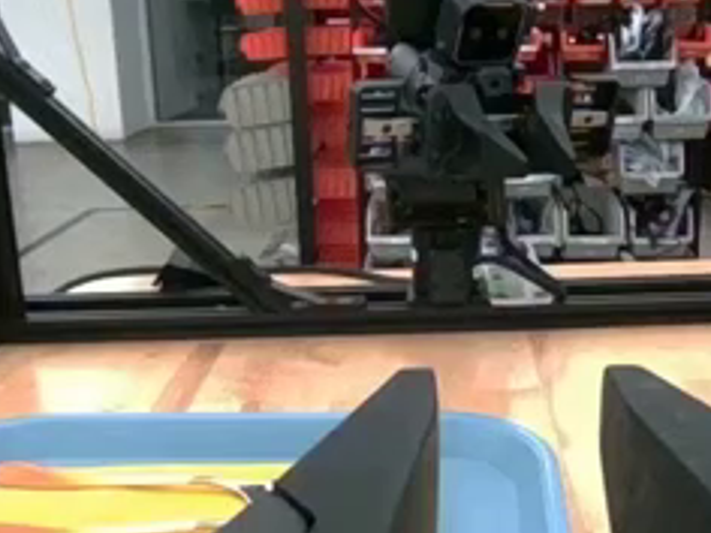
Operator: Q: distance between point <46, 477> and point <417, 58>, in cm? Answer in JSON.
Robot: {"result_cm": 33}
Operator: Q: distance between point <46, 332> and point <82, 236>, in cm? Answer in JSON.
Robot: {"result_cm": 289}
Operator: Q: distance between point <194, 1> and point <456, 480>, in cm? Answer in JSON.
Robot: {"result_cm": 515}
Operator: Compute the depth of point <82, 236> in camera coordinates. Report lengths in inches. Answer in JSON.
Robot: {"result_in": 140}
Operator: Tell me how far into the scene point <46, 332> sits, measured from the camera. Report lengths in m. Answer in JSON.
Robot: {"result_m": 0.78}
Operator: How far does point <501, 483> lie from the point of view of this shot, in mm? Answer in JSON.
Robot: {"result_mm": 515}
